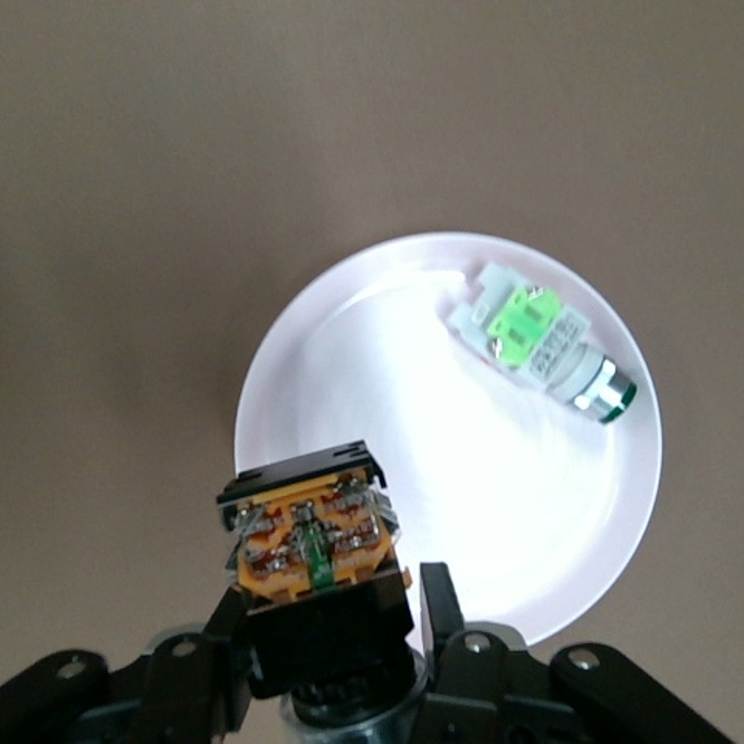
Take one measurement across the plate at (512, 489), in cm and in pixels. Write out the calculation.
Actual size ≈ 18.3 cm
Opposite edges: (294, 298), (646, 527)
Apparent size = √((646 - 294)² + (527 - 298)²) = 420 px
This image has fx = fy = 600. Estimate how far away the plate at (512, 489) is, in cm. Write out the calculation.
Distance = focal length · actual size / apparent size = 600 · 18.3 / 420 = 26.1 cm
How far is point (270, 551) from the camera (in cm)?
12.7
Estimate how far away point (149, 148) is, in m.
0.267
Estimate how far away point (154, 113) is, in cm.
26.7
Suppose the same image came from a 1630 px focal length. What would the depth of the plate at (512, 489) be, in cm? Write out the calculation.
Distance = focal length · actual size / apparent size = 1630 · 18.3 / 420 = 71.0 cm
